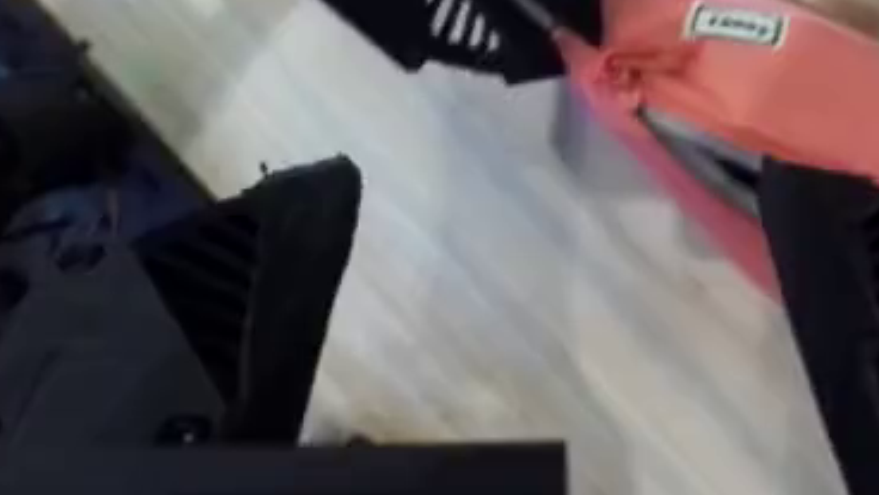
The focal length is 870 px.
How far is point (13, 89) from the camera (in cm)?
42.1
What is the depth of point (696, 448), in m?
0.420
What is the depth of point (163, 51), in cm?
45.6
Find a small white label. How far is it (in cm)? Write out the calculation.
Position in the image: (715, 22)
Opposite edges: (689, 19), (784, 30)
Span in the image = √((784 − 689)² + (30 − 19)²) = 96 px
Actual span ≈ 3.5 cm
Depth = focal length × actual span ÷ span in the image = 870 × 3.5 ÷ 96 = 31.7 cm
